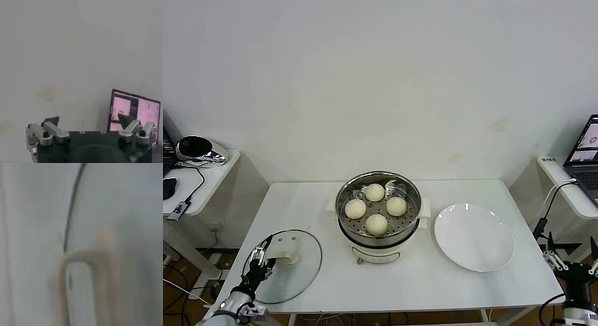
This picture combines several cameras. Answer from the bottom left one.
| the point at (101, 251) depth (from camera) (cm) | 33 |
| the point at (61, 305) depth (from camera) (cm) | 42 |
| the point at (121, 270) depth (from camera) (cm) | 31 |
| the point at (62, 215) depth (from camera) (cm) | 40 |
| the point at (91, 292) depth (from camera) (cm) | 35 |
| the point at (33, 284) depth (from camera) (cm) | 52 |
